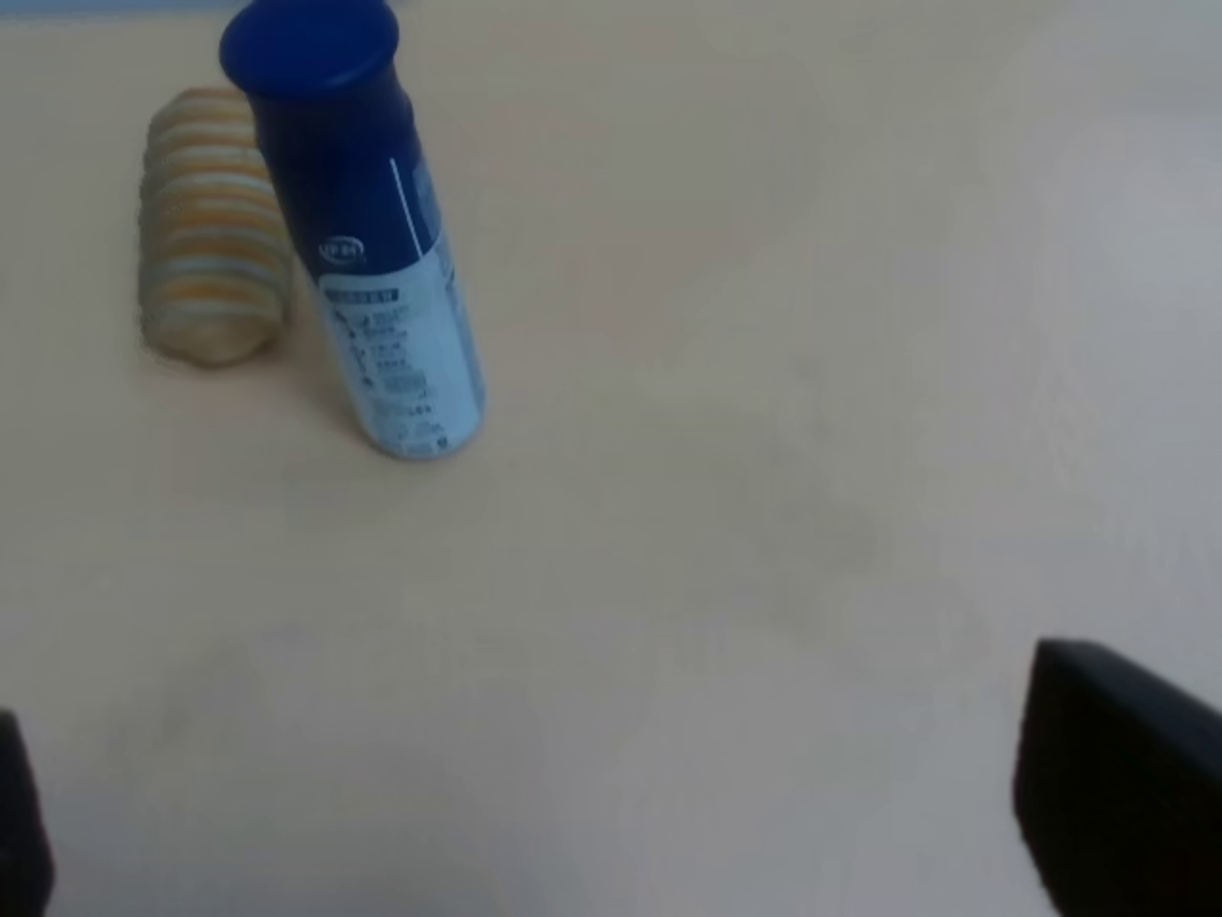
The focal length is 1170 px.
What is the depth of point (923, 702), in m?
0.392
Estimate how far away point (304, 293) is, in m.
0.505
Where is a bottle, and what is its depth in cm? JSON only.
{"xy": [312, 62], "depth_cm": 31.3}
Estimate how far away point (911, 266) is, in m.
0.503
